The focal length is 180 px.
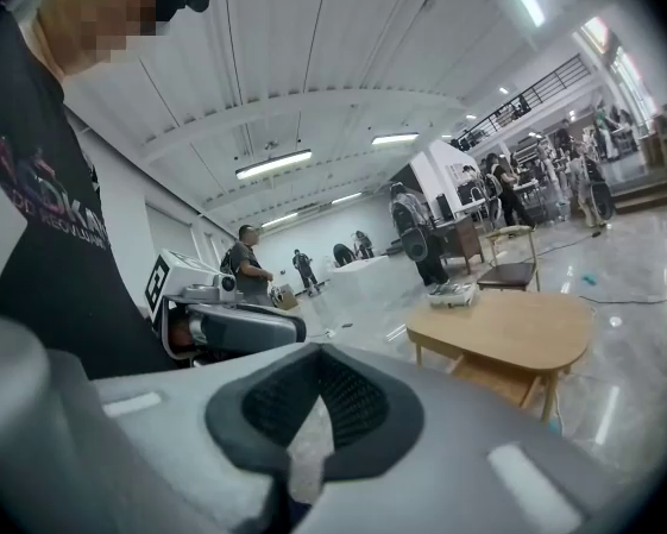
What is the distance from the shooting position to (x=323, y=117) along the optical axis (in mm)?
2162

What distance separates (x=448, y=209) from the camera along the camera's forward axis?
4.581 m

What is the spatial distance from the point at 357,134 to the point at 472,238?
8.943 feet

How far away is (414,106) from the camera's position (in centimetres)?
245.7

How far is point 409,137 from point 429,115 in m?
0.815

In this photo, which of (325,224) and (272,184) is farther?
(325,224)

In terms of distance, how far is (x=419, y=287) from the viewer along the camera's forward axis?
2.845 m

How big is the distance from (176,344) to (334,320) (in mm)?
2917

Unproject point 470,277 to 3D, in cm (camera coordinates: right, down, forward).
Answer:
(185.4, 16.6, 214.1)

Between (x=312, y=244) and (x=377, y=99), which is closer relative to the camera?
(x=377, y=99)

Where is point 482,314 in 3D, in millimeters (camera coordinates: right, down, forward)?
(778, 257, 792)

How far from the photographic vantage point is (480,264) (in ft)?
7.583

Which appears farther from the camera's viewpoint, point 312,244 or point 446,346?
point 312,244

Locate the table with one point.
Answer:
(504,321)

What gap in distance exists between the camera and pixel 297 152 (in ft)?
7.835

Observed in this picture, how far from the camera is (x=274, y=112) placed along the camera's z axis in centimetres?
153.8

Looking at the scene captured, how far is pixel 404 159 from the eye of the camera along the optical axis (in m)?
4.470

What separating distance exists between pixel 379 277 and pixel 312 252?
2374 millimetres
